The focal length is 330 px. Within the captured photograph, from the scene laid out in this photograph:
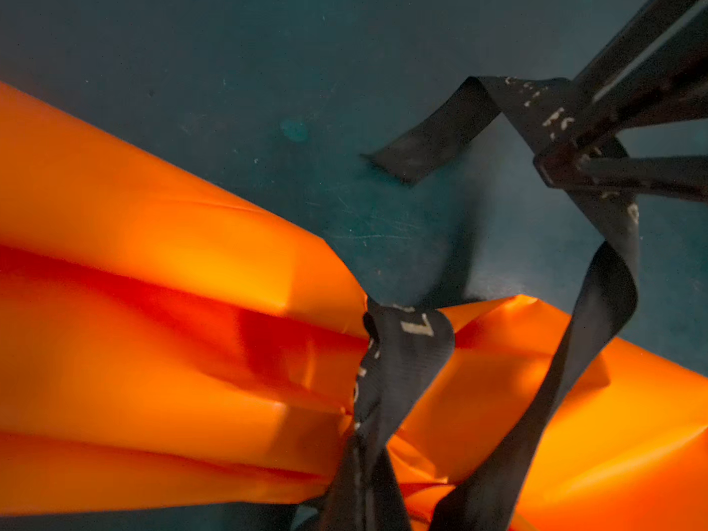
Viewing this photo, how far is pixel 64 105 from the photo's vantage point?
6.41 inches

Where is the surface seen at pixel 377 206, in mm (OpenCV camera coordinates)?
(13, -29, 175)

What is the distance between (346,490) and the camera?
0.072 meters

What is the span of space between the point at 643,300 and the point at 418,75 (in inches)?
6.97

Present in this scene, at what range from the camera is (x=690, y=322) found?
19.0 cm

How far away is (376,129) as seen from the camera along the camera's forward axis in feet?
0.593

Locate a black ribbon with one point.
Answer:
(407, 351)

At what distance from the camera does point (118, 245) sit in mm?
92

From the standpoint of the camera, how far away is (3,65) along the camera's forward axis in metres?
0.162

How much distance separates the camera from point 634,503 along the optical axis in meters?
0.126

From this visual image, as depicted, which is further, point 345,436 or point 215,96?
point 215,96

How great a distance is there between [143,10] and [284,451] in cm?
20.7

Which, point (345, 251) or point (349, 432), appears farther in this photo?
point (345, 251)

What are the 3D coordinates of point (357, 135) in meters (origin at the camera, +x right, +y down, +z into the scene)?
(0.002, -0.064, 0.179)

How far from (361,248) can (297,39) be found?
0.112 meters

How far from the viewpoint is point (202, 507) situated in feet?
0.480

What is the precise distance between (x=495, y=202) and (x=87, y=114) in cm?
20.9

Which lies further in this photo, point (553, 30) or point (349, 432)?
point (553, 30)
